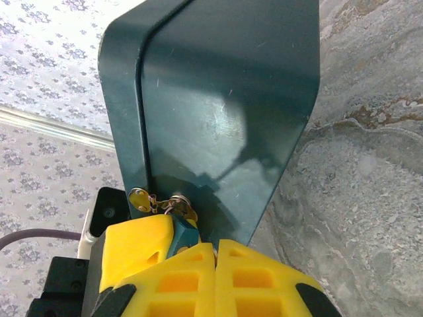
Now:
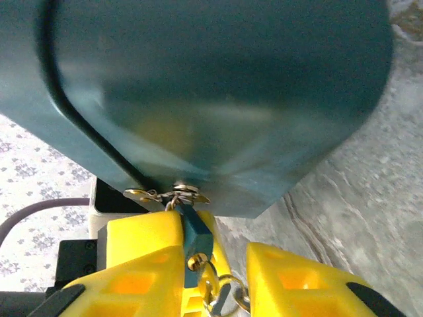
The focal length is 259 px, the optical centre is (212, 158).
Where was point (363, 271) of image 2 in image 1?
[346, 303]
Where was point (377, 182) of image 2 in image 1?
[351, 226]
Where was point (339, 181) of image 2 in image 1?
[323, 229]
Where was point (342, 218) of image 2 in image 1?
[326, 260]
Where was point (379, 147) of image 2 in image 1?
[350, 200]
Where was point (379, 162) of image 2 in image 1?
[351, 211]
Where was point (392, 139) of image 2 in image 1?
[359, 193]
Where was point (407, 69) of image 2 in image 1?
[363, 146]
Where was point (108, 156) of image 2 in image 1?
moved
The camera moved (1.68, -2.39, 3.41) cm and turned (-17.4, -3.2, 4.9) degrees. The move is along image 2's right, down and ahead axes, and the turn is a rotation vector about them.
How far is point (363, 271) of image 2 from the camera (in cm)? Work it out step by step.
In image 1: (346, 303)
Lens distortion: small
Corrected for the turn = (346, 303) rotated by (17.4, 3.2, -4.9) degrees = (357, 204)
Parallax in y = 204 - 271 = -67 px
Pixels from centre = 204 - 158 = 46 px
Depth = (focal length * move down - pixels from centre * move ahead) / parallax = (259 * (-2.39) - 46 * 3.41) / (-67) = (-619.01 - 156.86) / (-67) = -775.87 / (-67) = 11.6 cm
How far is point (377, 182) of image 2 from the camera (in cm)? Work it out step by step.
In image 1: (351, 226)
Lens distortion: small
Corrected for the turn = (351, 226) rotated by (17.4, 3.2, -4.9) degrees = (368, 134)
Parallax in y = 134 - 182 = -48 px
Pixels from centre = 134 - 158 = -24 px
Depth = (focal length * move down - pixels from centre * move ahead) / parallax = (259 * (-2.39) - (-24) * 3.41) / (-48) = (-619.01 - (-81.84)) / (-48) = -537.17 / (-48) = 11.2 cm
